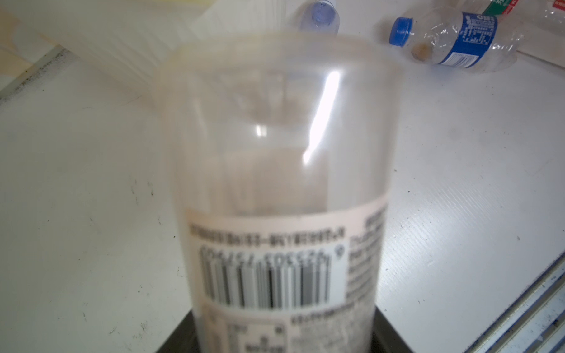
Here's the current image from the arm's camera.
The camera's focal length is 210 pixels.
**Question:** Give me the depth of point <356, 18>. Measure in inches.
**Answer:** 12.4 inches

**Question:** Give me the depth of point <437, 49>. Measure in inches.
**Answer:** 10.6 inches

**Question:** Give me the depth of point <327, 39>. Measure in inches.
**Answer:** 12.0 inches

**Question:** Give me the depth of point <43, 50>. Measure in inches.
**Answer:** 13.6 inches

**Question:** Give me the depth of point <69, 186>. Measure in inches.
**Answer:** 12.3 inches

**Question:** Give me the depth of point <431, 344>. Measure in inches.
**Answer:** 10.4 inches

